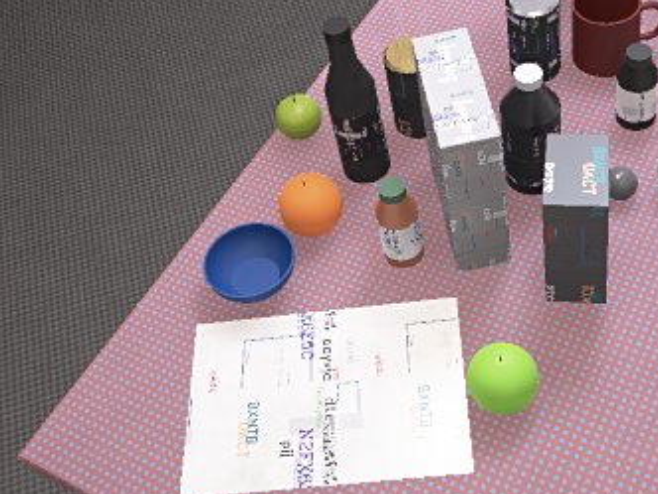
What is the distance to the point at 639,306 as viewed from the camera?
3.746 ft

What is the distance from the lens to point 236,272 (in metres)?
1.263

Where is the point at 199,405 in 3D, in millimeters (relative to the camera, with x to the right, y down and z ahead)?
(-139, 169, 1165)

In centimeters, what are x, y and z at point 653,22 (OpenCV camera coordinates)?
(43.7, -30.1, 140.7)

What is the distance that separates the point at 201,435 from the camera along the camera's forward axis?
1.142m

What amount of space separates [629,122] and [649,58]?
96 millimetres

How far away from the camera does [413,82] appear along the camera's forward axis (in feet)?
4.162

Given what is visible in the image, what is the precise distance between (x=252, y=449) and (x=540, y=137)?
461 mm

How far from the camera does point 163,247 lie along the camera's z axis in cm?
234.1

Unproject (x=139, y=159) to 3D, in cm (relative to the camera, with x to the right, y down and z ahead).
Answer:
(-44.6, -20.6, 252.3)

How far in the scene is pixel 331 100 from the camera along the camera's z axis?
1.219m

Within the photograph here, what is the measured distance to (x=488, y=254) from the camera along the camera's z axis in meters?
1.192

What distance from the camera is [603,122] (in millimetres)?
1313

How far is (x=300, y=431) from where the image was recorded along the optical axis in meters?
1.123
